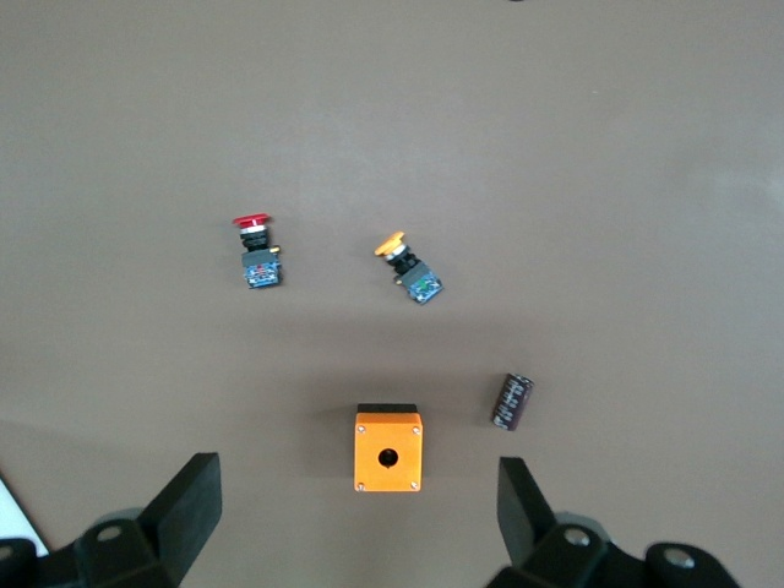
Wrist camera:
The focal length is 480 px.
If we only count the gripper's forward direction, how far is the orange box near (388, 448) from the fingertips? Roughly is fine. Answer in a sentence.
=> Looking down the gripper's axis, the fingertips are behind the orange box near (388, 448) by 34 cm.
